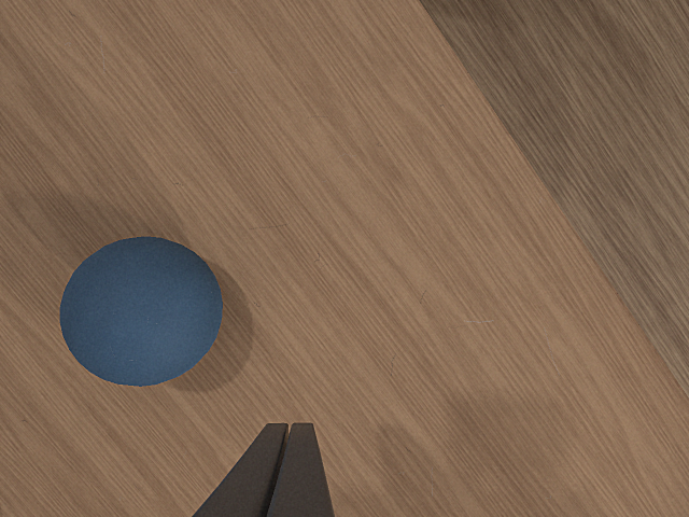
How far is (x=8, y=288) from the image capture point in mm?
239

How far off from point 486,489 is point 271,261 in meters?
0.173

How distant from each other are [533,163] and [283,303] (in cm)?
77.9

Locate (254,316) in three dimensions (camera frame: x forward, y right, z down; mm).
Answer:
(238, -48, 31)

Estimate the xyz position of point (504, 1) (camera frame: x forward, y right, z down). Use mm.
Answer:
(833, 296, -476)

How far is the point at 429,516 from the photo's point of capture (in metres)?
0.252

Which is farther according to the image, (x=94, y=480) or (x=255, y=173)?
(x=94, y=480)

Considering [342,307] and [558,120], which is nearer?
[342,307]

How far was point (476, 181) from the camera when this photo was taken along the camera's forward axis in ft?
0.740

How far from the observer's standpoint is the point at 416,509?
0.251 meters

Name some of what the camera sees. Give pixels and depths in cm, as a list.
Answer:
- ball (141, 311): 17.3 cm

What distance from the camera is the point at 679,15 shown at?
2.721ft

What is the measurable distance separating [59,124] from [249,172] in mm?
98

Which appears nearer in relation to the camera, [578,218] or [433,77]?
[433,77]

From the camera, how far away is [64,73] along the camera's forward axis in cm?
22.3

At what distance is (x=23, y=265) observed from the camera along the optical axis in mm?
237

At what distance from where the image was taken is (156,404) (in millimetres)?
246

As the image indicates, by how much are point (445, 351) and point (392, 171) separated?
98 millimetres
